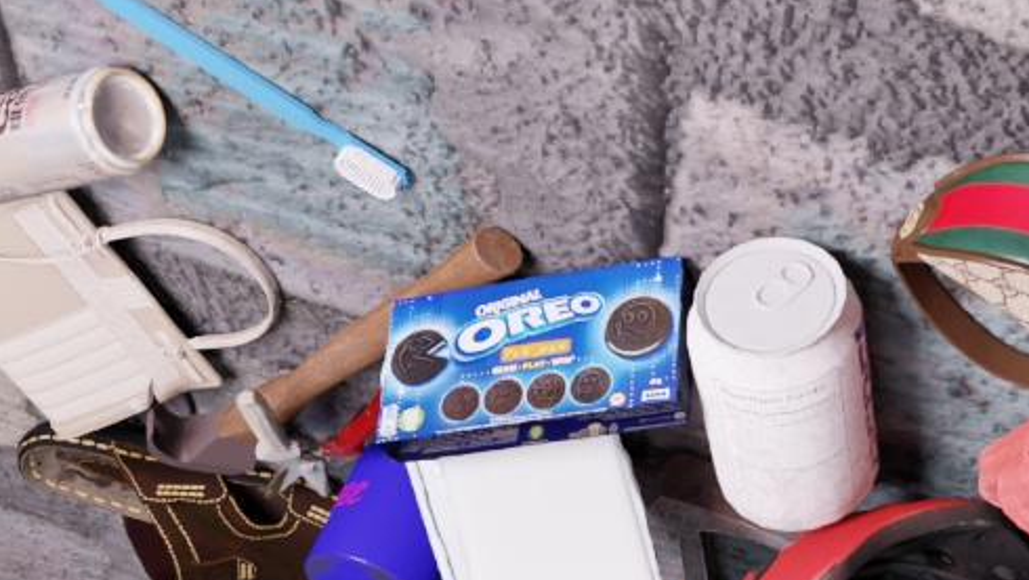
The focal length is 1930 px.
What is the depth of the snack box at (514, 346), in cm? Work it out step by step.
Edges: (379, 388), (684, 348)
Actual span parallel to the image plane ≈ 14.5 cm
Apparent span = sqrt((684 - 379)^2 + (388 - 348)^2) = 308 px
Distance from the camera = focal length * actual span / apparent span = 1930 * 14.5 / 308 = 90.9 cm
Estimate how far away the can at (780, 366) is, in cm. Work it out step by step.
Edges: (764, 236), (799, 532)
Actual span parallel to the image plane ≈ 13.7 cm
Apparent span = sqrt((799 - 764)^2 + (532 - 236)^2) = 298 px
Distance from the camera = focal length * actual span / apparent span = 1930 * 13.7 / 298 = 88.7 cm
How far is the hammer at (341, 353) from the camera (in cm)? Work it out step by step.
Edges: (156, 459), (524, 257)
Actual span parallel to the image plane ≈ 22.8 cm
Apparent span = sqrt((524 - 156)^2 + (459 - 257)^2) = 420 px
Distance from the camera = focal length * actual span / apparent span = 1930 * 22.8 / 420 = 104.8 cm
